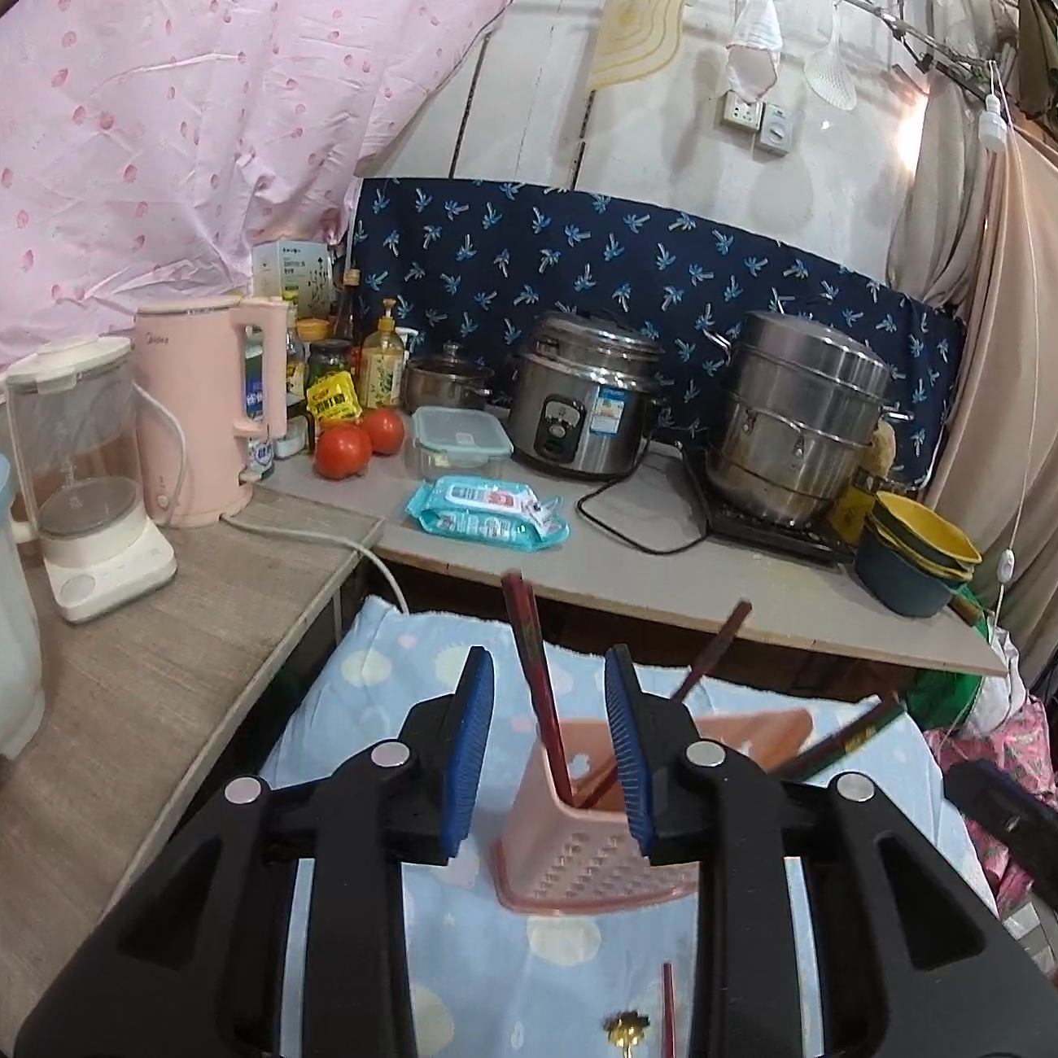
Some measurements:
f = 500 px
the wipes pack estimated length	200 millimetres
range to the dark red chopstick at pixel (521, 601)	198 millimetres
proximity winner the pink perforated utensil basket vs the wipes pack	the pink perforated utensil basket
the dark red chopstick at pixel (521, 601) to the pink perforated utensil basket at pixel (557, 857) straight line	143 millimetres
